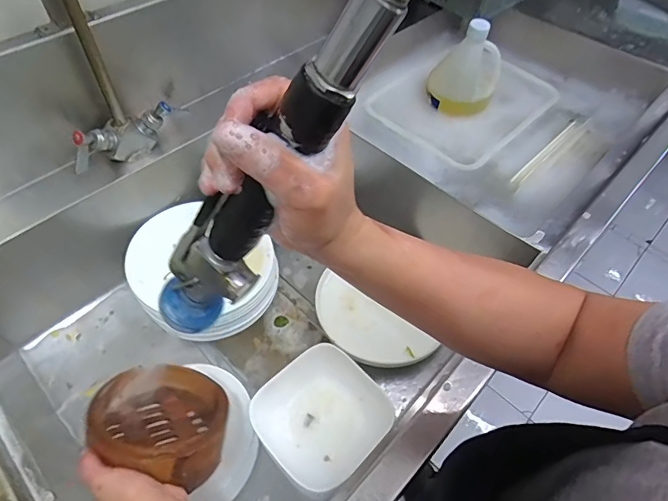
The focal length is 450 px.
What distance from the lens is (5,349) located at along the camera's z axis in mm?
681

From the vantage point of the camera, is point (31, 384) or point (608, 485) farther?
point (31, 384)

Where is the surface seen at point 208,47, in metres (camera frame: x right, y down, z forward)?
(-0.230, -0.373, 0.822)

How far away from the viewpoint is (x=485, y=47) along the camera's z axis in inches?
33.40

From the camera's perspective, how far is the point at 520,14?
94.8cm

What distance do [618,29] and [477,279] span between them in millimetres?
1210

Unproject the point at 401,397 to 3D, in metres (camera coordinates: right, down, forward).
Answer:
(0.108, 0.232, 0.703)

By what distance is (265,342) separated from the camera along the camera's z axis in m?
0.764

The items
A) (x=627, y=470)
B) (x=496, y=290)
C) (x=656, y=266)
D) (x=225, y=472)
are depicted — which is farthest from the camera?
(x=656, y=266)

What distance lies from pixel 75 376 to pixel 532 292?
696 millimetres

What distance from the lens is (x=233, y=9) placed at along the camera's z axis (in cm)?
76.0

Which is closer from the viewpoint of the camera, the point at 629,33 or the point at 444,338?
the point at 444,338

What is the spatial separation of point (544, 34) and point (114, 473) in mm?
1103

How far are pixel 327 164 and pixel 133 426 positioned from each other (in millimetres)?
412

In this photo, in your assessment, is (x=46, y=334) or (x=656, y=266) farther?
(x=656, y=266)

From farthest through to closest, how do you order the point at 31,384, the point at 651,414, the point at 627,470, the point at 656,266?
the point at 656,266 > the point at 31,384 > the point at 651,414 > the point at 627,470

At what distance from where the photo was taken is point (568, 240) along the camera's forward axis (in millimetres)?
574

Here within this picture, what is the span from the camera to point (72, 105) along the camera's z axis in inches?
26.04

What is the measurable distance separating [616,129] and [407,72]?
464 millimetres

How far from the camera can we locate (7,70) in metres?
0.588

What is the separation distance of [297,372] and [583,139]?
75.2cm

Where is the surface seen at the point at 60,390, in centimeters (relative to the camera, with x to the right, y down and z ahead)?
(-41.9, 21.6, 69.1)

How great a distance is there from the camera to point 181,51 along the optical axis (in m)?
0.814
